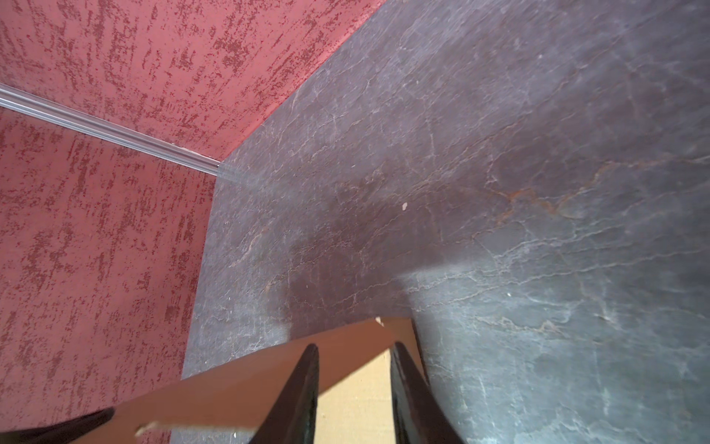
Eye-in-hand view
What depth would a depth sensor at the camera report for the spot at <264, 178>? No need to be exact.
507 mm.
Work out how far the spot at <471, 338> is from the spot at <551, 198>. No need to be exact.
108 mm.
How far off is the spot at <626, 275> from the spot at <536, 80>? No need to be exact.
138 mm.
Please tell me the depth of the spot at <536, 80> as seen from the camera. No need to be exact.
188 mm.
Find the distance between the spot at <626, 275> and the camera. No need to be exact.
136 mm.
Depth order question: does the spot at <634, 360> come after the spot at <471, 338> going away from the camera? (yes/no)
No.
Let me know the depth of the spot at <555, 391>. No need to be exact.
146 mm.
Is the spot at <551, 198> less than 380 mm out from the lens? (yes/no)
Yes.
